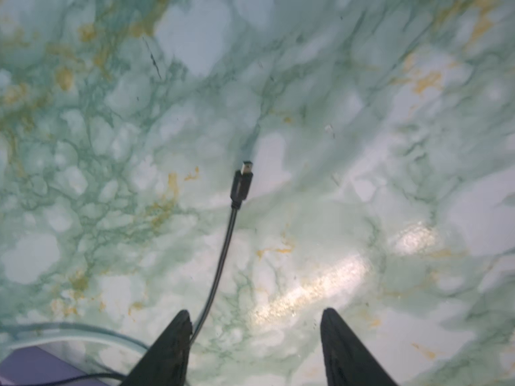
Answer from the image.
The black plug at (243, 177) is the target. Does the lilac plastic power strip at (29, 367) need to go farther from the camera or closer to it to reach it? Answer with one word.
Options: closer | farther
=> closer
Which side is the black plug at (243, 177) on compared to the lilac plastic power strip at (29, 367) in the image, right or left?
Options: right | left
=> right
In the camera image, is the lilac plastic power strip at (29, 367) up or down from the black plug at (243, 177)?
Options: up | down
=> down
